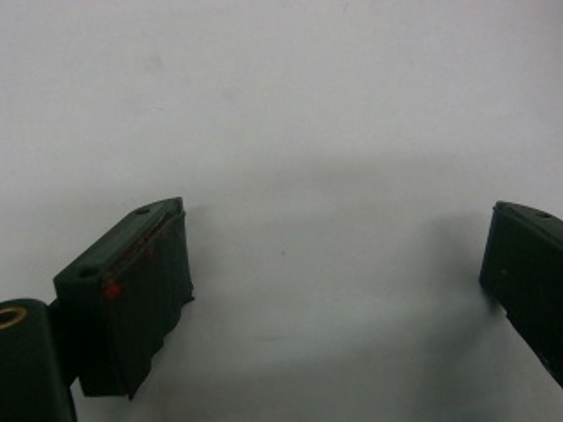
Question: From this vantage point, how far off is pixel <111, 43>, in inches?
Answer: 5.7

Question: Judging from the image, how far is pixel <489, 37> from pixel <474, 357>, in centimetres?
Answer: 11.9

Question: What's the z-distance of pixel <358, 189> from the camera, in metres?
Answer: 0.115

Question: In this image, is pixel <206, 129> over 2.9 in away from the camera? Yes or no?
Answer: Yes

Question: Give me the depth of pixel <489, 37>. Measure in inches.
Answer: 5.5

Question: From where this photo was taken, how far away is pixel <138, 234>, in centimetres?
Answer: 7.6

